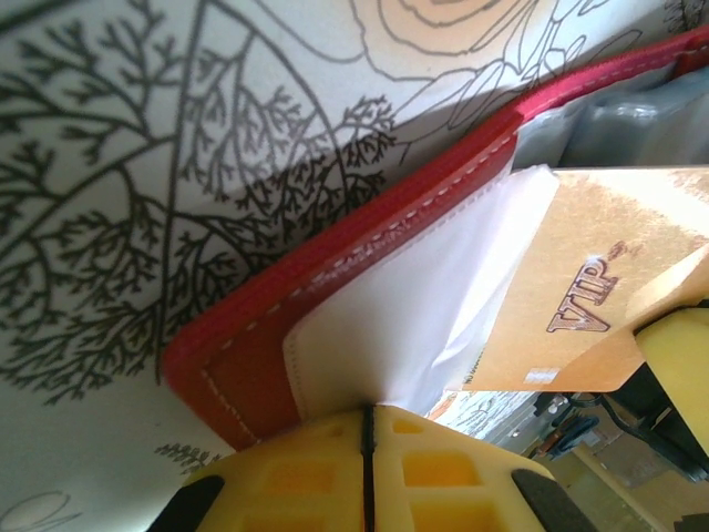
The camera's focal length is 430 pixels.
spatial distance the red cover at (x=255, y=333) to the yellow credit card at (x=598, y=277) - 0.075 metres.
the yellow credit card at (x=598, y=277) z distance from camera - 0.092 metres.
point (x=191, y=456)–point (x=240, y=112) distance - 0.059 metres.
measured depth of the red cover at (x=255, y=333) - 0.053 metres.
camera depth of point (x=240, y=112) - 0.039 metres.
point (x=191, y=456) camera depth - 0.072 metres.
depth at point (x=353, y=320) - 0.062 metres.
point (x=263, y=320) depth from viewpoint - 0.052 metres.
